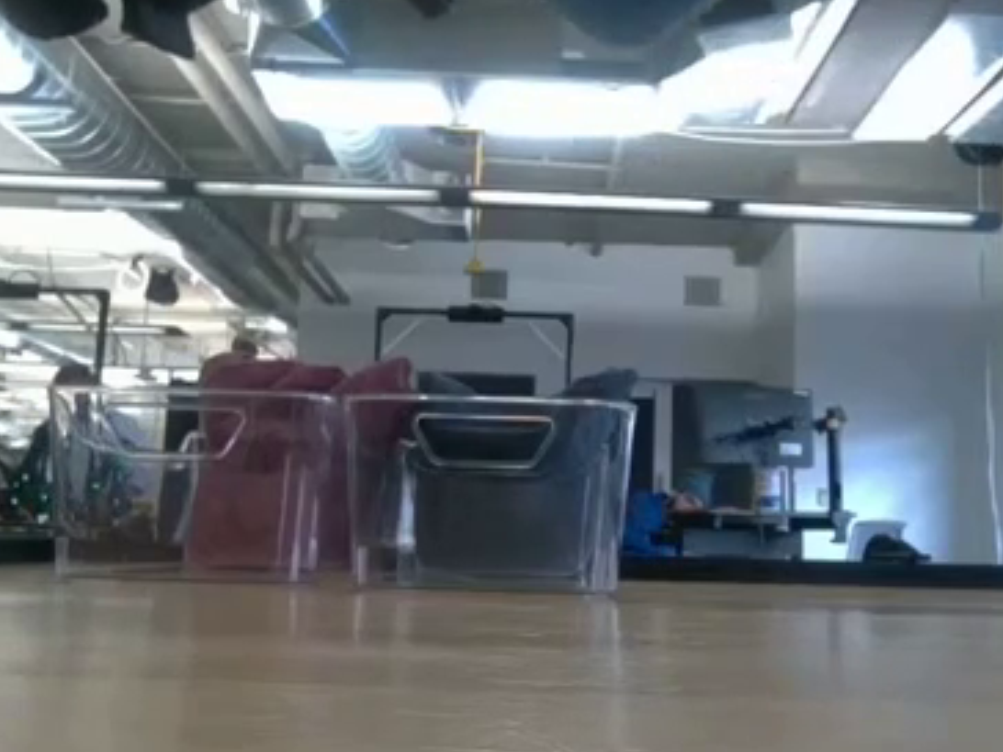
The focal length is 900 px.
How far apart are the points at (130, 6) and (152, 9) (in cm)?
1.0
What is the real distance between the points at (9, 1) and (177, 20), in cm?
7.6
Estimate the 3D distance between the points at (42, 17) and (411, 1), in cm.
18.3
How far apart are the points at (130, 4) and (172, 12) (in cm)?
2.1
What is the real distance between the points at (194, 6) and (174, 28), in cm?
1.5
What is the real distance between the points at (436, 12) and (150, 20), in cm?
14.5
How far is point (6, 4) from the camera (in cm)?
44.0
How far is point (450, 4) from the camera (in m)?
0.478
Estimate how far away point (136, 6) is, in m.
0.450
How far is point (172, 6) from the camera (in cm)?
46.1
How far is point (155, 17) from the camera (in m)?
0.456
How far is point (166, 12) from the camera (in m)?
0.464
